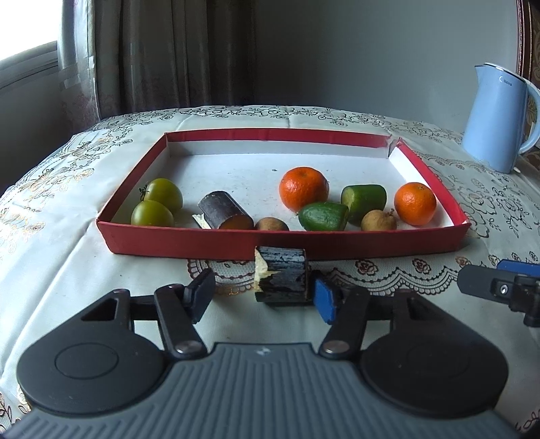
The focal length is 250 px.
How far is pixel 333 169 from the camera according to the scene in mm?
296

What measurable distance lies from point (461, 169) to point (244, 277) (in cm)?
42.4

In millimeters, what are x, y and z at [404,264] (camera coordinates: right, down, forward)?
(116, 41, 180)

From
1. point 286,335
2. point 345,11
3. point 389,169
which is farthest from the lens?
point 345,11

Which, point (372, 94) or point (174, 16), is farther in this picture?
point (372, 94)

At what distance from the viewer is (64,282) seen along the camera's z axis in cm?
15.3

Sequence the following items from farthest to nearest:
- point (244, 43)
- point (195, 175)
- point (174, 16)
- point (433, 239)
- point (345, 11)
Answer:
point (244, 43) → point (345, 11) → point (174, 16) → point (195, 175) → point (433, 239)

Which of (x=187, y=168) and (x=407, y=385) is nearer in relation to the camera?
(x=407, y=385)

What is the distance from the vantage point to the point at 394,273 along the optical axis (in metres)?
0.172

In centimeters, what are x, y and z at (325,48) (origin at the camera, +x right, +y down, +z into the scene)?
(28.5, -75.7, 94.6)

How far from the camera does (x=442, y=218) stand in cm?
20.8

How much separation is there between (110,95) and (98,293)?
2.128ft

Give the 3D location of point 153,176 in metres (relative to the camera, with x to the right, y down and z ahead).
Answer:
(-0.126, -0.043, 0.267)

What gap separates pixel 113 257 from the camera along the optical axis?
0.179 m

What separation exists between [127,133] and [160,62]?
0.413 metres

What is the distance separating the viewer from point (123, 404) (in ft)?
0.117

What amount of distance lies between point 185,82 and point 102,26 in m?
0.392

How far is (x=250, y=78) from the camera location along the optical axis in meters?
1.183

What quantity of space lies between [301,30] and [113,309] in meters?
1.266

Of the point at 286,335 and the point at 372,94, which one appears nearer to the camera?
the point at 286,335

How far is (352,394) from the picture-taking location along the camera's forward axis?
0.042m

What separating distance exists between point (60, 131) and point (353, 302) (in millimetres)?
880

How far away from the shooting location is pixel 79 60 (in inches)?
18.32
